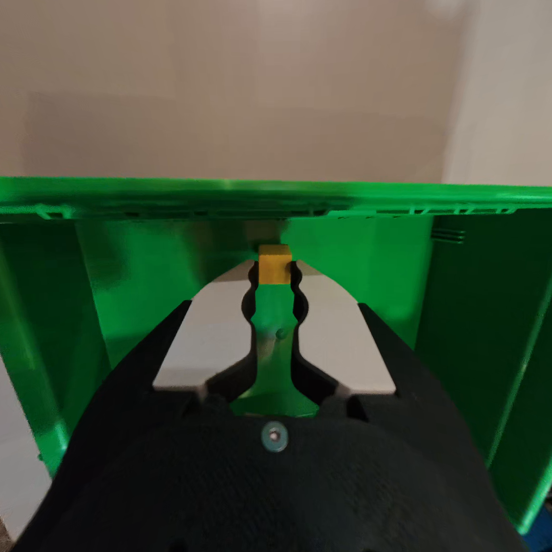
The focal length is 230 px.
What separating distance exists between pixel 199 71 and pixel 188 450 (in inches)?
7.13

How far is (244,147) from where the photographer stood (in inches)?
5.96

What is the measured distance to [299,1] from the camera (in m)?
0.135

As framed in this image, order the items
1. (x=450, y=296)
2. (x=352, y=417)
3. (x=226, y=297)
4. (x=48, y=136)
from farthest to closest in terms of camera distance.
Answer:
(x=450, y=296), (x=48, y=136), (x=226, y=297), (x=352, y=417)

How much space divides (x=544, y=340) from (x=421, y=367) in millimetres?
127

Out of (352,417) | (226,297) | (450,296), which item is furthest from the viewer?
(450,296)

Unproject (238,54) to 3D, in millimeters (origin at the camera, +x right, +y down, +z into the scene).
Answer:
(-22, -131, 137)

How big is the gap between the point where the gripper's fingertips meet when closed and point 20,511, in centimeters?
30.4

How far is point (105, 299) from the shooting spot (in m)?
0.160

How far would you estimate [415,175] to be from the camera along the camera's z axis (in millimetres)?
178

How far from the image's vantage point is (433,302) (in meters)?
0.199

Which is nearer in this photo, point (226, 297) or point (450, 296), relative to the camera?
point (226, 297)

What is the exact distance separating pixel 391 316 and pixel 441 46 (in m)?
0.197

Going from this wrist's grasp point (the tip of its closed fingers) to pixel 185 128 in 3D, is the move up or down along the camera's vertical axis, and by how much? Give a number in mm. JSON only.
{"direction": "up", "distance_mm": 84}

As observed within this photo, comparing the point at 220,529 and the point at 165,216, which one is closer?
the point at 220,529

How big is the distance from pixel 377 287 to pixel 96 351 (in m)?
0.217

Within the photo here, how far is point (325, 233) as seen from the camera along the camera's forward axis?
0.175 m

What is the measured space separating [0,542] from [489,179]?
2.201 m

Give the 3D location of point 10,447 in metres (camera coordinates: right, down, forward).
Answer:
(-0.205, 0.132, 0.179)

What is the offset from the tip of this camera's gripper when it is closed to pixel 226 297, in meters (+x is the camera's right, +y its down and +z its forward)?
(-0.021, 0.016, -0.048)

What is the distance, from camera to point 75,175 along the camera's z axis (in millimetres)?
139

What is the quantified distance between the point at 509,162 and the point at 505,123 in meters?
0.031

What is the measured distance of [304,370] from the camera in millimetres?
72

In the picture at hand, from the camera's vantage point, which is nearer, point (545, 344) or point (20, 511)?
point (545, 344)

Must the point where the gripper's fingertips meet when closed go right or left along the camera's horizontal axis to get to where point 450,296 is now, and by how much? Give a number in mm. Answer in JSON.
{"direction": "right", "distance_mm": 138}

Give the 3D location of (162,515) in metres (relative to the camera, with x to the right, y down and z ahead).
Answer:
(-0.019, 0.041, 0.040)

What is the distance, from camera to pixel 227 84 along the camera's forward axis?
140 millimetres
